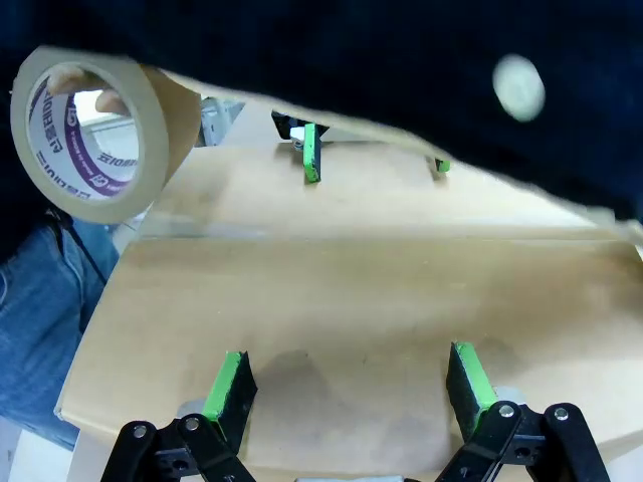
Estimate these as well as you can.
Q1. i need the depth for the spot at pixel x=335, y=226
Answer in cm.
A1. Approximately 22.2 cm.

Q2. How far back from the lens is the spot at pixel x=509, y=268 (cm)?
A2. Roughly 18.3 cm.

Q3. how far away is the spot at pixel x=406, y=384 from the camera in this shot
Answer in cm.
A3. 14.5 cm or so.

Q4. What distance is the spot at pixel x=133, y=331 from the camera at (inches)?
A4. About 6.8 in from the camera.

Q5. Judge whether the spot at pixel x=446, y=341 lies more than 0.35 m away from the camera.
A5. Nope.

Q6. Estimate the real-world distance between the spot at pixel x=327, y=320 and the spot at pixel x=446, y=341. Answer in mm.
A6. They're about 57 mm apart.

